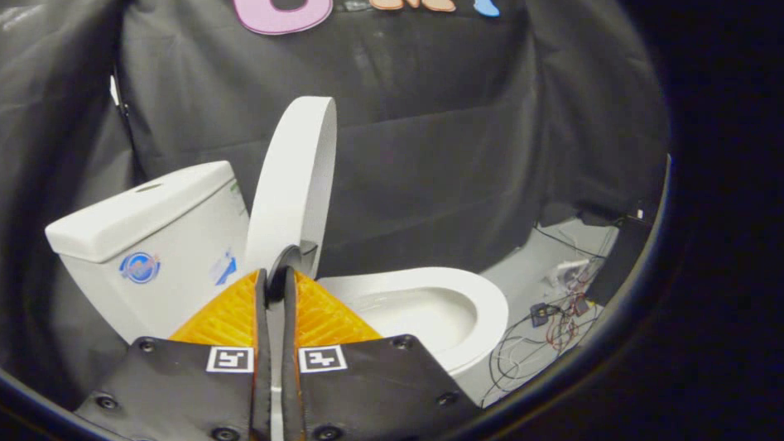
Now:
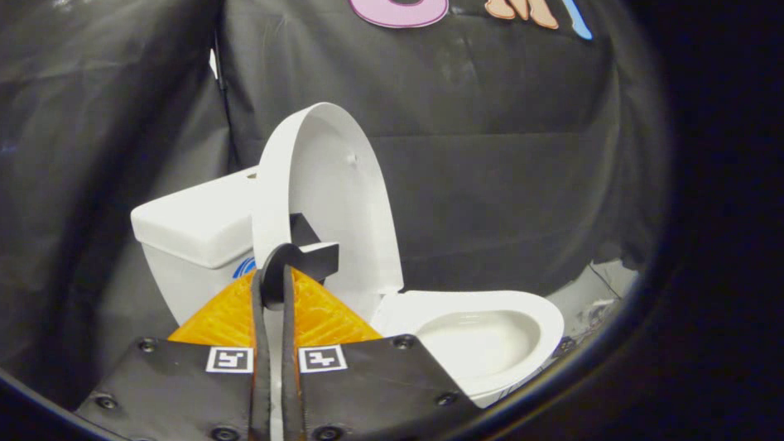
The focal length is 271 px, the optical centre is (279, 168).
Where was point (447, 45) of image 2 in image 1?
[333, 43]
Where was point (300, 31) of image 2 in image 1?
[189, 48]
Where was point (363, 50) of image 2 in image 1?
[247, 60]
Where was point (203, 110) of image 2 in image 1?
[107, 136]
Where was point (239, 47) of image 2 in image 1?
[135, 72]
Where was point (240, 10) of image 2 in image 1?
[135, 35]
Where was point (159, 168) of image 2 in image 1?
[73, 193]
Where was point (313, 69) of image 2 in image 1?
[204, 84]
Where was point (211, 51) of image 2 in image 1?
[111, 79]
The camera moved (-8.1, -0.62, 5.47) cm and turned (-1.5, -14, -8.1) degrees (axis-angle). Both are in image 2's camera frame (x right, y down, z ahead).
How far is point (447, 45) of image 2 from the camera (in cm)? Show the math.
In image 1: (333, 43)
Lens distortion: too large to triangulate
Depth by eye ≈ 50.8 cm
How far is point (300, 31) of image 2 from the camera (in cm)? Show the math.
In image 1: (189, 48)
Lens distortion: too large to triangulate
Depth by eye ≈ 59.6 cm
